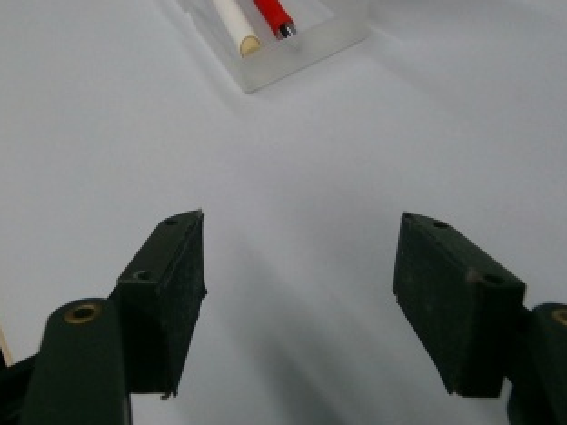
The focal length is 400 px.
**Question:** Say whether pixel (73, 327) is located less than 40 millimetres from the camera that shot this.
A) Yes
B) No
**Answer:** B) No

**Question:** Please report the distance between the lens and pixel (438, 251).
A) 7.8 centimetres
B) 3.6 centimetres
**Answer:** A) 7.8 centimetres

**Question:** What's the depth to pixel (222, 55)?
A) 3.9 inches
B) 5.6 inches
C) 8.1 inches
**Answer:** C) 8.1 inches

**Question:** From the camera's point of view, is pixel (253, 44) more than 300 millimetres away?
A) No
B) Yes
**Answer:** A) No

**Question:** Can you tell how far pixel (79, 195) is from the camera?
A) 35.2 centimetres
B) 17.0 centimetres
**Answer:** B) 17.0 centimetres

